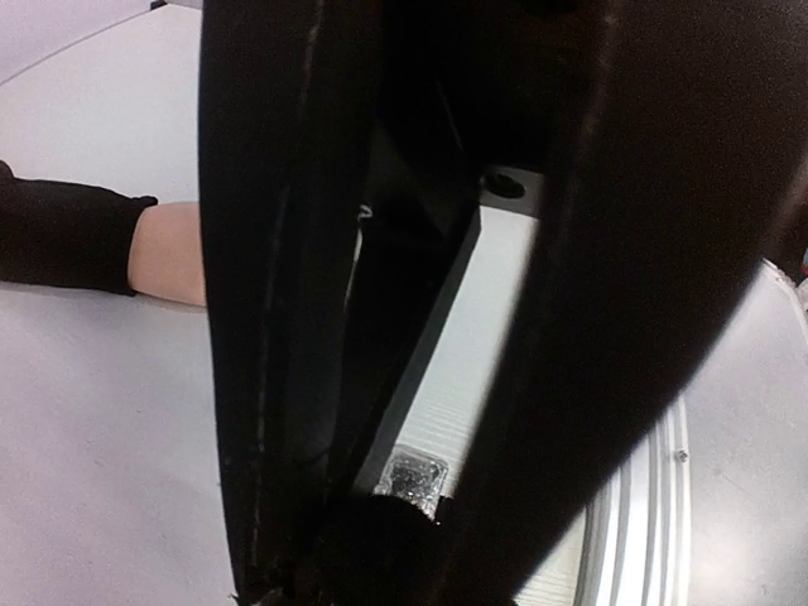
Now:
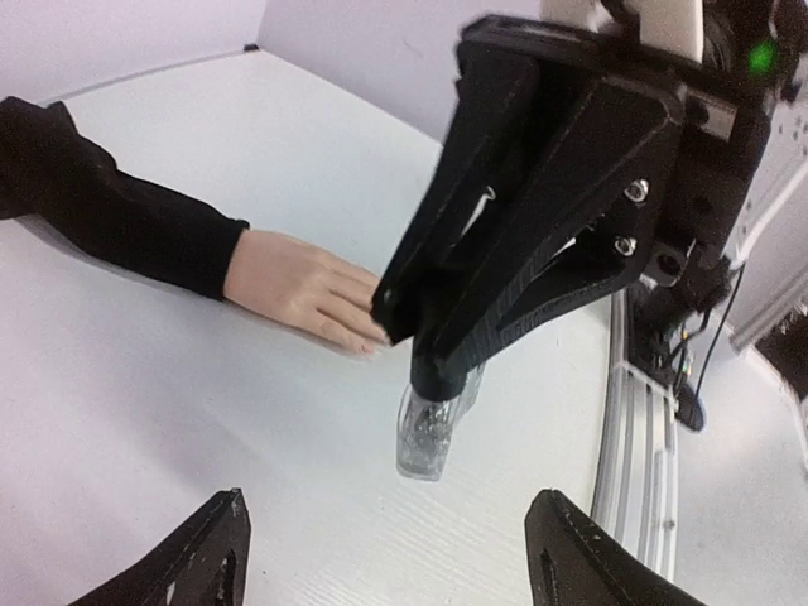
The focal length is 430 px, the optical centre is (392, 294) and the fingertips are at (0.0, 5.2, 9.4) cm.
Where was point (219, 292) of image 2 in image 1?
[127, 286]
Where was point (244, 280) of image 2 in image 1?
[149, 267]
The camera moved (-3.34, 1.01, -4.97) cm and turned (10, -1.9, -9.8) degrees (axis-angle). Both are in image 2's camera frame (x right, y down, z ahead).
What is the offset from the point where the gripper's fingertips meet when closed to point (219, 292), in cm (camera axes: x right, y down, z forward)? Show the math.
In image 1: (127, 286)
Lens distortion: too large to triangulate
Depth ≈ 27.8 cm
Right of the camera ≈ -11.9 cm
Down from the camera ≈ -0.2 cm
Offset = (right, down, depth) − fingertips = (-11.9, -0.2, 27.8) − (0.0, 5.2, 9.4) = (-11.9, -5.4, 18.4) cm
Between the fingers? no
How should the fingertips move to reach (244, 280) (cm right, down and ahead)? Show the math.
In image 1: (149, 267)
Lens distortion: too large to triangulate
Depth ≈ 27.9 cm
Right of the camera ≈ -10.0 cm
Down from the camera ≈ -0.9 cm
Offset = (right, down, depth) − fingertips = (-10.0, -0.9, 27.9) − (0.0, 5.2, 9.4) = (-10.0, -6.1, 18.5) cm
Between the fingers? no
